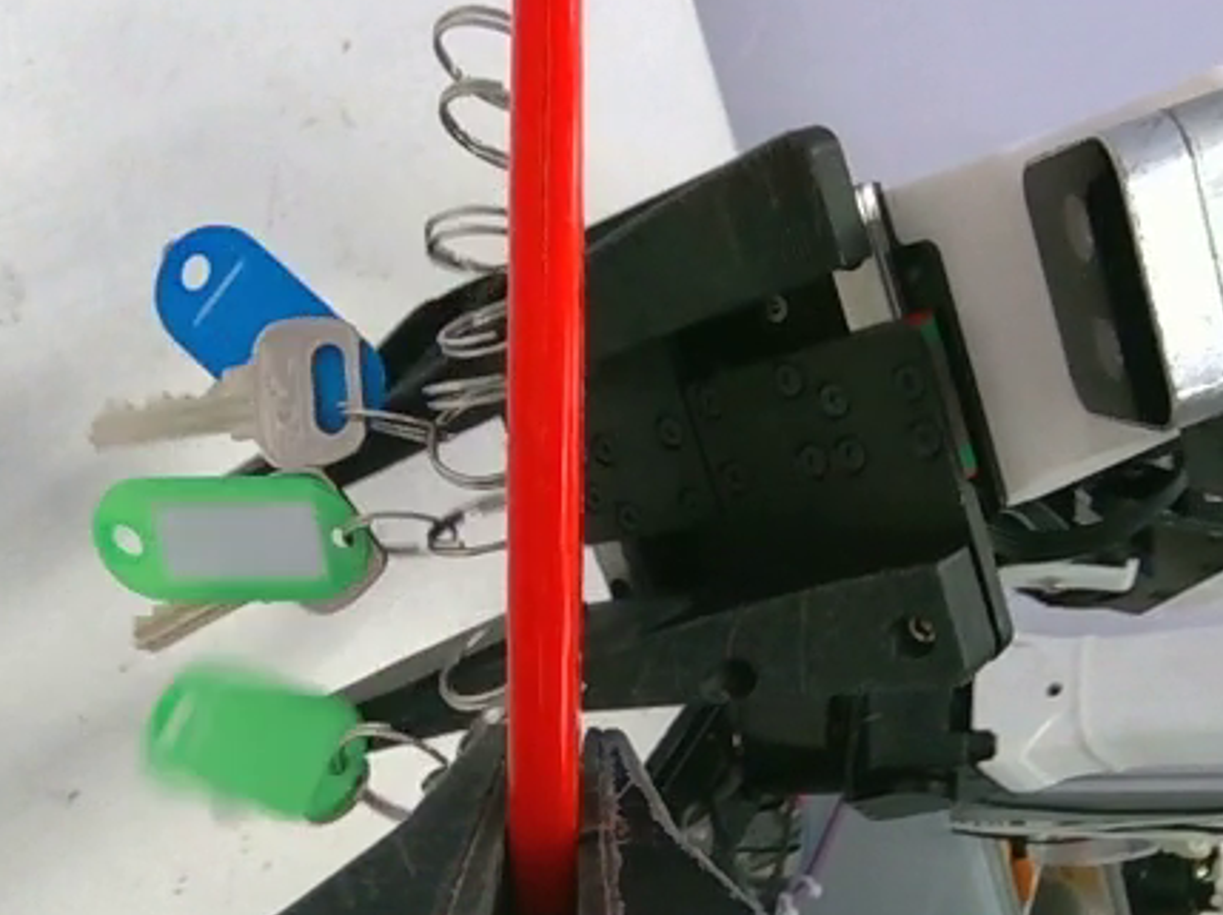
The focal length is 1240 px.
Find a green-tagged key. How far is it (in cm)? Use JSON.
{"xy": [249, 736], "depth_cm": 21.4}
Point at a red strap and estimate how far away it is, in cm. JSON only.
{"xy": [543, 138], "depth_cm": 11.3}
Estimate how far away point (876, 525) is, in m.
0.22
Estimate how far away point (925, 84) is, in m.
0.75
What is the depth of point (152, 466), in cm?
37.7
